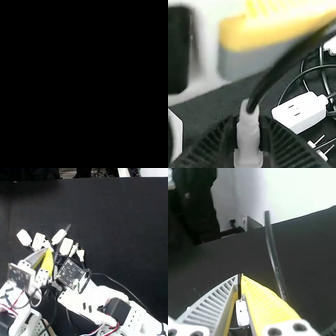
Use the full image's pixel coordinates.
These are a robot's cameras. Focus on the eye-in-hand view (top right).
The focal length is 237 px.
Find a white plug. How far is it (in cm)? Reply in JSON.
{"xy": [247, 147], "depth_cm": 12.2}
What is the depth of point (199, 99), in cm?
26.1
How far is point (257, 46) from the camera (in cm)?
6.3
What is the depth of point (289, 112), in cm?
23.3
